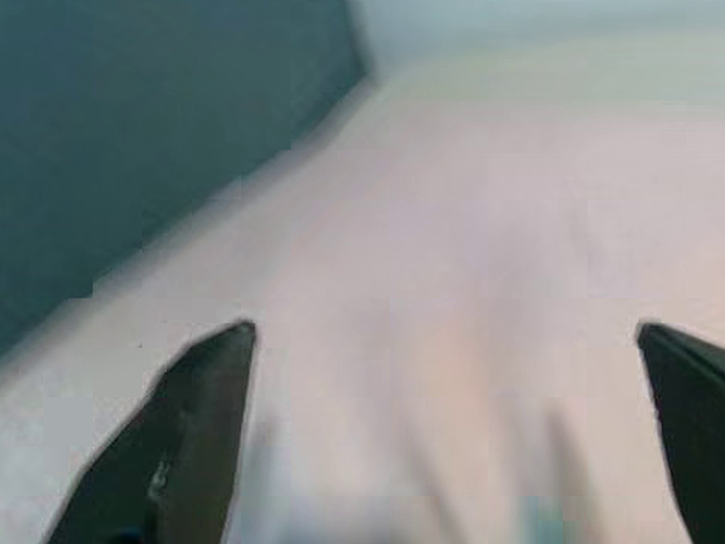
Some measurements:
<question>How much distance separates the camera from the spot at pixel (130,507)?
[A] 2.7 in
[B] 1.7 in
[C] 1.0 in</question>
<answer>[A]</answer>
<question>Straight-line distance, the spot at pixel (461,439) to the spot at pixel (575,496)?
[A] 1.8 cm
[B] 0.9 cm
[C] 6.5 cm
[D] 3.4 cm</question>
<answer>[D]</answer>
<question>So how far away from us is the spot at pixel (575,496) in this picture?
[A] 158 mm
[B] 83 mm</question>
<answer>[A]</answer>
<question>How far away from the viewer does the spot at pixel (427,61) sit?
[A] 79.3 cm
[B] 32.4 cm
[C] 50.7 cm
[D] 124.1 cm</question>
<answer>[A]</answer>
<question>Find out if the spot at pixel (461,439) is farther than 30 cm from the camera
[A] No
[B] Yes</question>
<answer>[A]</answer>
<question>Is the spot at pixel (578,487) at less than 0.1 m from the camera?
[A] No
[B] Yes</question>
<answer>[A]</answer>
